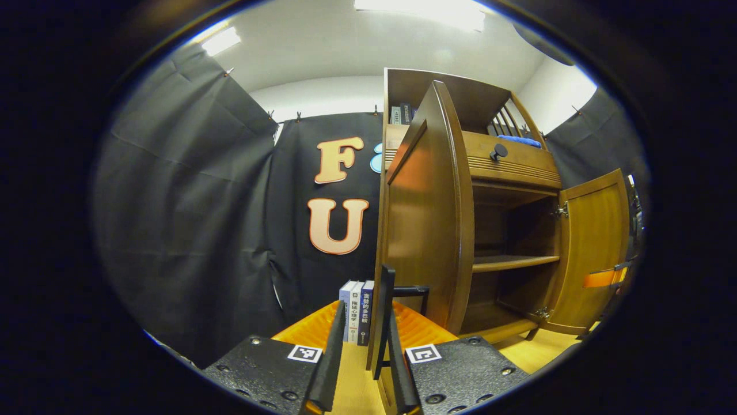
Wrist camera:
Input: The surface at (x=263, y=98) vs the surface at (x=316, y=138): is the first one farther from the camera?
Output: Yes.
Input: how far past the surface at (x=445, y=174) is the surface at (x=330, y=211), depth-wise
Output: 74.4 centimetres.
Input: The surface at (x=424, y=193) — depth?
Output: 23.2 centimetres.
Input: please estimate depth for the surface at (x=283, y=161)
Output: 100.2 centimetres.
